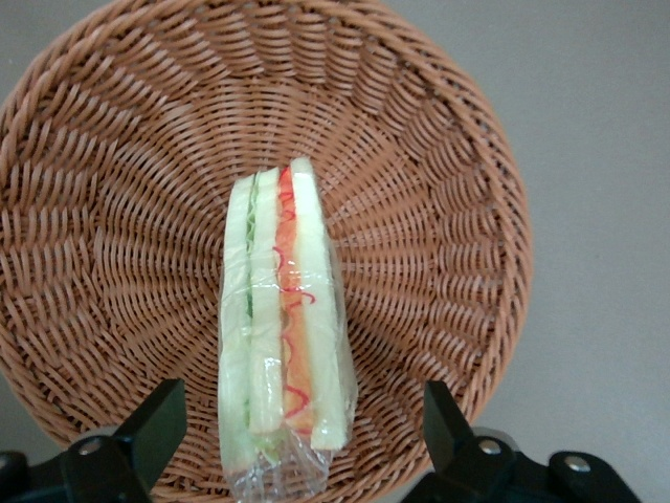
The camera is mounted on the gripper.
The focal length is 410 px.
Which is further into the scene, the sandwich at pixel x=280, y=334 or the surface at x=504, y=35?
the surface at x=504, y=35
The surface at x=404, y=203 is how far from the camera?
roughly 24.9 cm
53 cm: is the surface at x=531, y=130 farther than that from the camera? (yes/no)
no
